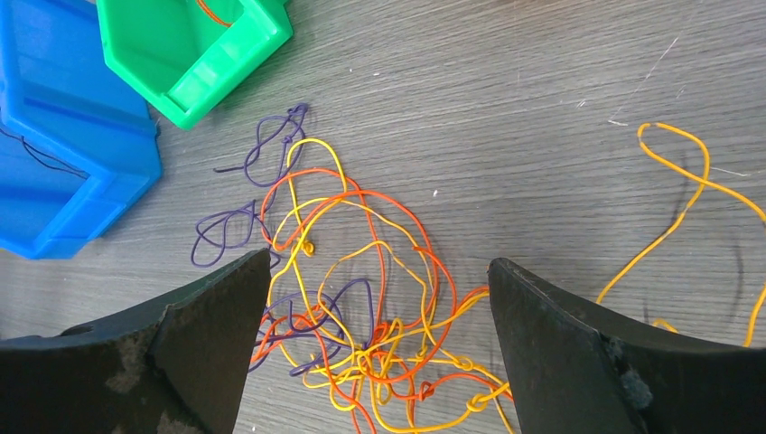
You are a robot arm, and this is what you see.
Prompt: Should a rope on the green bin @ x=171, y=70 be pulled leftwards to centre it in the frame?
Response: No.

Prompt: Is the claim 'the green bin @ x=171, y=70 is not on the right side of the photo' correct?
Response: Yes.

